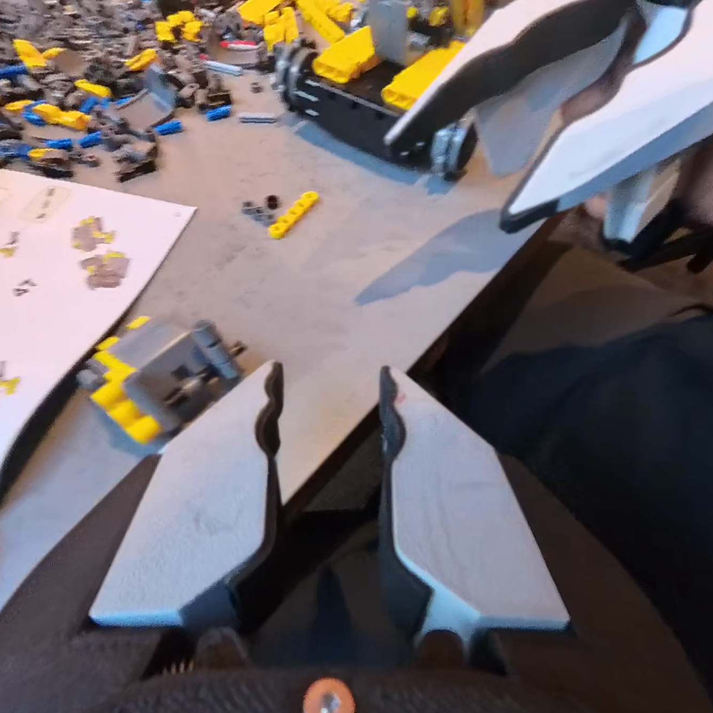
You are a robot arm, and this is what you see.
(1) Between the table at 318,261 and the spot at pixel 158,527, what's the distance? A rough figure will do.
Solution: 18 centimeters
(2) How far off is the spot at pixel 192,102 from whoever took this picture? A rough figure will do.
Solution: 31 centimeters
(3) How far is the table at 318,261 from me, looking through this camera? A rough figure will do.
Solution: 23 centimeters
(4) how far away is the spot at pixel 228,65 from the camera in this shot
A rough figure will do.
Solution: 33 centimeters
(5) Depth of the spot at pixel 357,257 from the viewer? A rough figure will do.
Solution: 23 centimeters
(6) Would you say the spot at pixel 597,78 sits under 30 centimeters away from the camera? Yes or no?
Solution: yes
